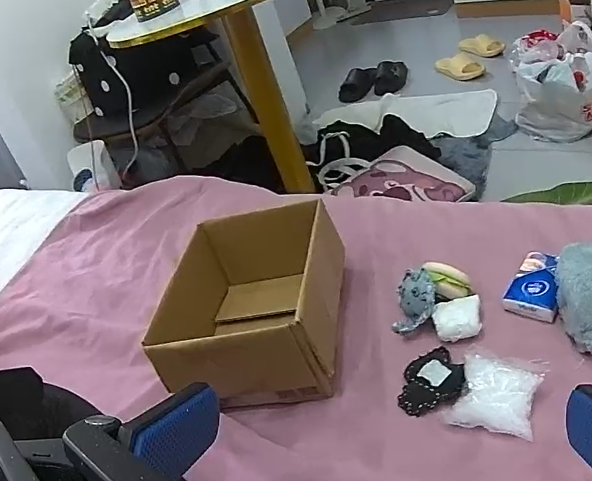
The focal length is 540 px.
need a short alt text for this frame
An open cardboard box on a pink bedspread with small toys and white packets beside it.

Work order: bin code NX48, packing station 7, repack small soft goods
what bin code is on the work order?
NX48

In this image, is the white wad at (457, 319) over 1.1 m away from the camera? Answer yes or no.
no

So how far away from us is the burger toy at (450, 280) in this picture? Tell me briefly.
About 0.48 m from the camera.

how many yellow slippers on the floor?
two

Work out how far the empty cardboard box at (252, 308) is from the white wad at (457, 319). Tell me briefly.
Somewhere around 0.23 m.

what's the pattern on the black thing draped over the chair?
It has white polka dots on black.

